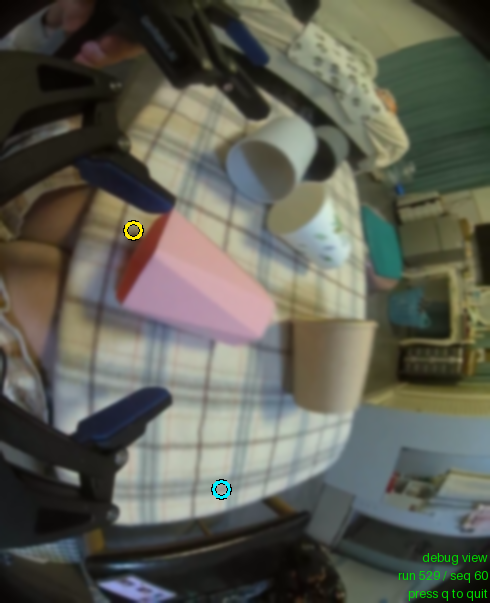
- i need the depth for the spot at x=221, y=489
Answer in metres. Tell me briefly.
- 0.177 m, roughly.
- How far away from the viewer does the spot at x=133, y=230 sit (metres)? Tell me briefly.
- Roughly 0.157 m.
